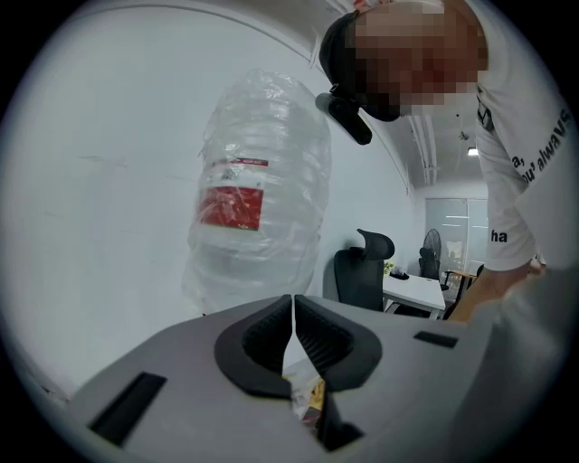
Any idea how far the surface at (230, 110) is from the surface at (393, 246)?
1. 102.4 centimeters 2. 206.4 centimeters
1

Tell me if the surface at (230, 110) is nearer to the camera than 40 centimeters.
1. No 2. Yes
2

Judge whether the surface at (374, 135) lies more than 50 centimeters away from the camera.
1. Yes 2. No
1

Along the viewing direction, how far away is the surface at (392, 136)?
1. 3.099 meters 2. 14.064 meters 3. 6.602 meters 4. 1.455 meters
4

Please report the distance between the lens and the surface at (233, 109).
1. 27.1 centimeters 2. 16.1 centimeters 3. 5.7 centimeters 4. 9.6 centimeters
2

